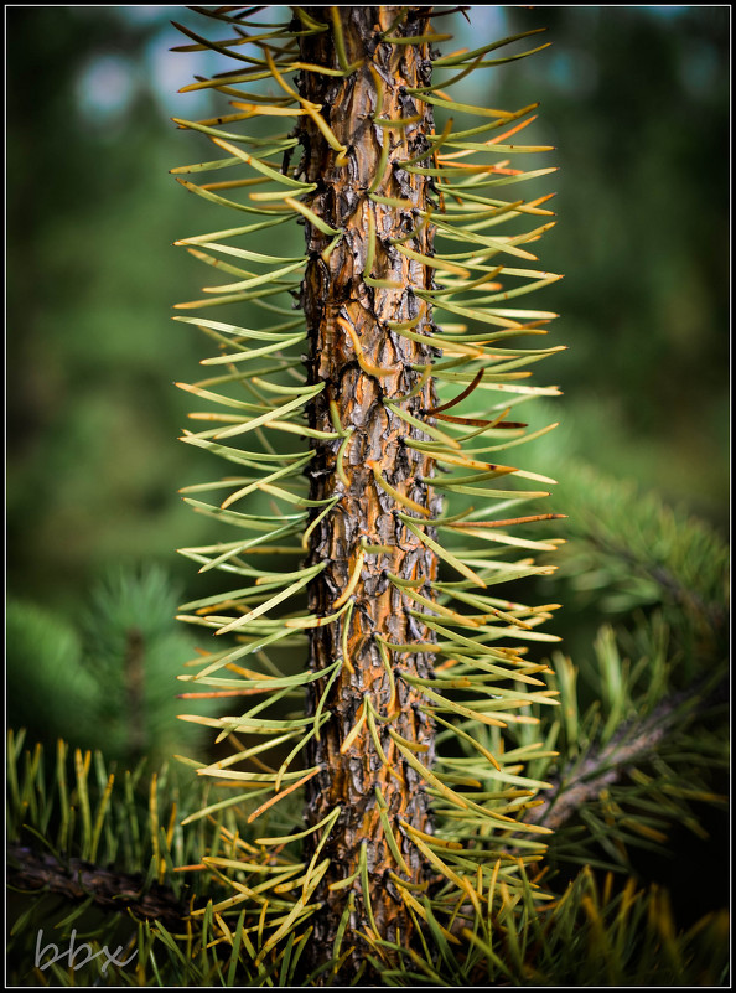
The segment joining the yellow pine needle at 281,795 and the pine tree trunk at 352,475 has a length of 10.3 centimetres.
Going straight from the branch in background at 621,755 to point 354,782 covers 13.9 centimetres.
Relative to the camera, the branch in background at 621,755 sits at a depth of 33.8 centimetres.
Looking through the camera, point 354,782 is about 25.8 centimetres away.
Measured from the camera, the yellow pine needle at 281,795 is 24.5 centimetres away.
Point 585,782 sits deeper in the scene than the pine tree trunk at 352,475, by 7.4 centimetres.
